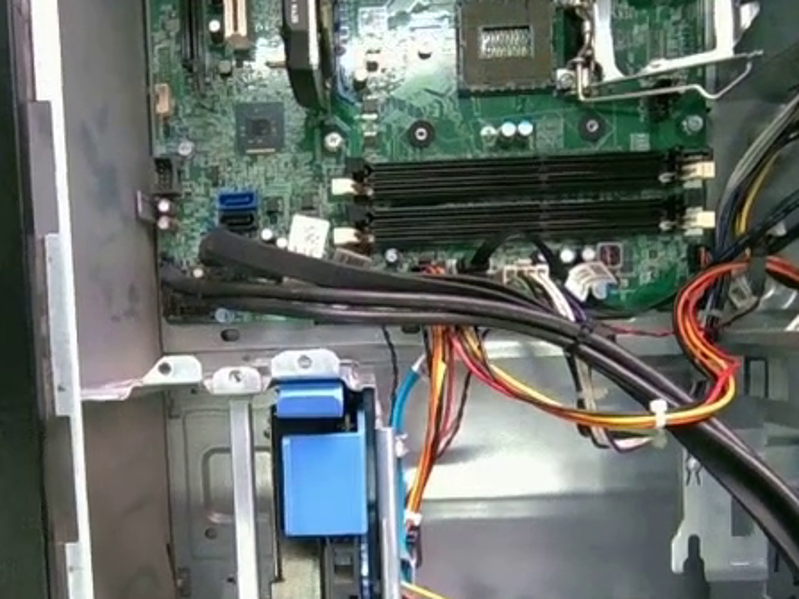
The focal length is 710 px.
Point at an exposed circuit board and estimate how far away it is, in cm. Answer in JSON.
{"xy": [451, 40], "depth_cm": 31.0}
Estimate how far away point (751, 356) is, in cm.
28.2
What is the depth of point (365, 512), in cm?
18.5
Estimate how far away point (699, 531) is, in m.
0.276
